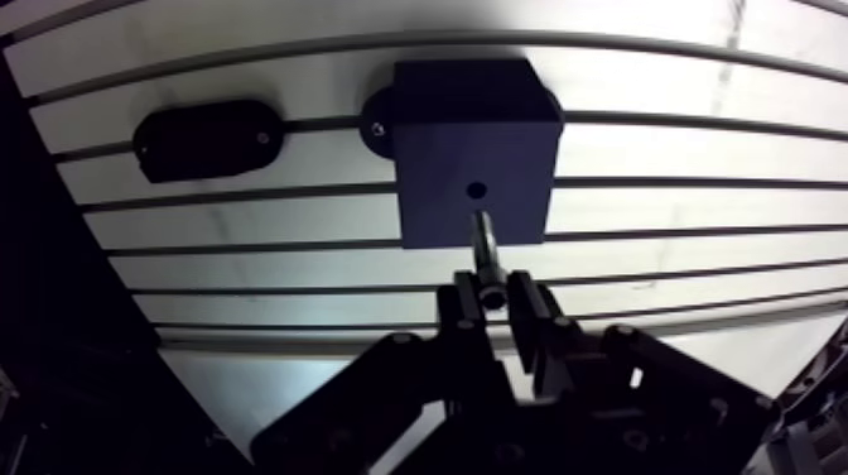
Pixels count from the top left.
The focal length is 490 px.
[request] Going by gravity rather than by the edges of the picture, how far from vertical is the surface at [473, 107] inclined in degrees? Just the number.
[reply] 1
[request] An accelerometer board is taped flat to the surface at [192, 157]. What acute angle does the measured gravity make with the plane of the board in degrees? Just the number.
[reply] 77
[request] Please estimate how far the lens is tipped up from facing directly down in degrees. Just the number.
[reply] 43
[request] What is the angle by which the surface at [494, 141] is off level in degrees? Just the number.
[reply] 1
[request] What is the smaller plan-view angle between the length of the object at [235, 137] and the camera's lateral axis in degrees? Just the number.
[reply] 0
